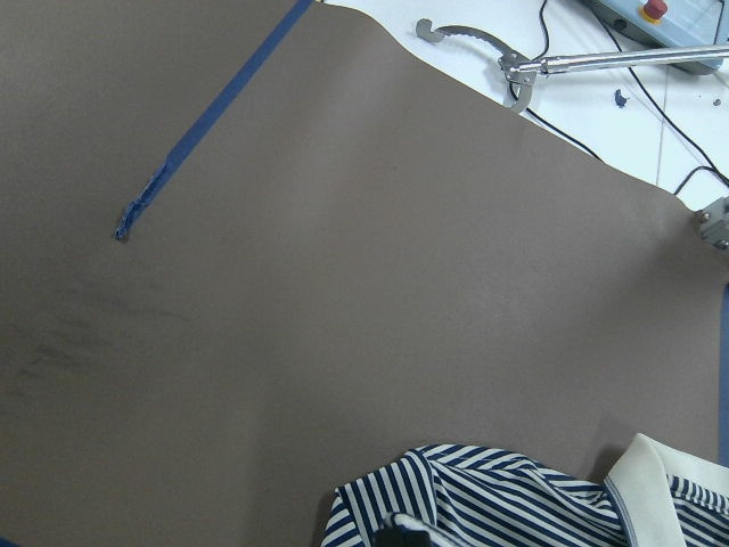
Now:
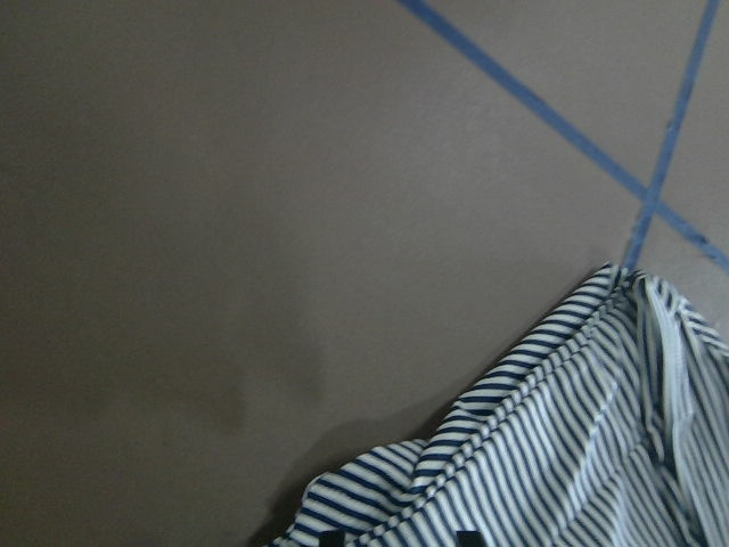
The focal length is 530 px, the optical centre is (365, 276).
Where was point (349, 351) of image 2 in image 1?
out of view
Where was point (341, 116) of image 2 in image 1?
out of view
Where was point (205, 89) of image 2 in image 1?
out of view
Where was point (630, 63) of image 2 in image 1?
out of view
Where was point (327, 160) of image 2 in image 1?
out of view
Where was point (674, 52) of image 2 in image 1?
out of view
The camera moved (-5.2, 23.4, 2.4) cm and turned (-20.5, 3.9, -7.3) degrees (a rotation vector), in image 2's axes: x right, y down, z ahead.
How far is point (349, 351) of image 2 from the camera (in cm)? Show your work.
In image 1: out of view, so can't triangulate
Estimated depth ≈ 23.2 cm
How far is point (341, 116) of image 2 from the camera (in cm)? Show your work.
In image 1: out of view, so can't triangulate
Estimated depth ≈ 23.6 cm
